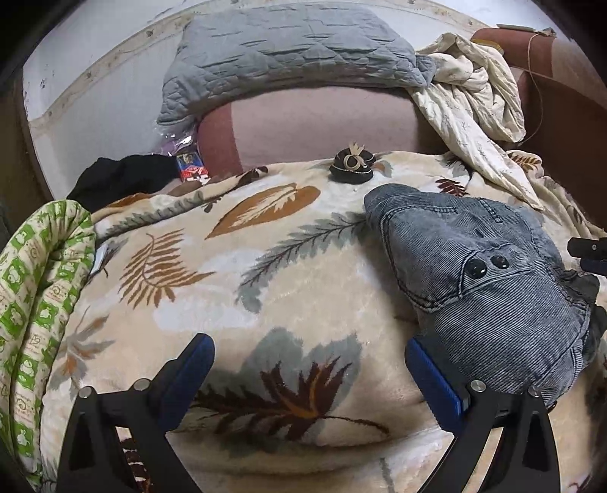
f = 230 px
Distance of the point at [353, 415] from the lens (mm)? Approx. 127 mm.
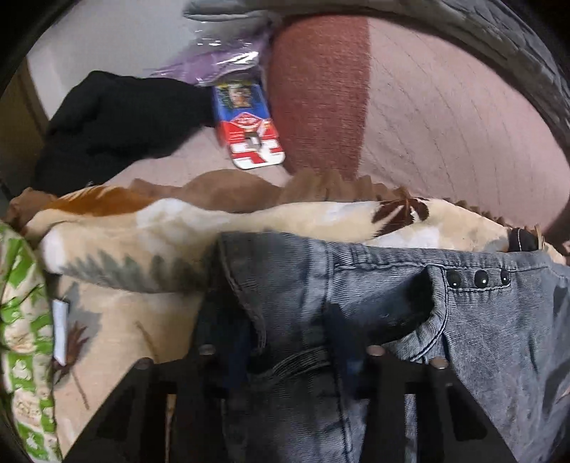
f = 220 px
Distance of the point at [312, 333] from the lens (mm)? Approx. 87 mm.
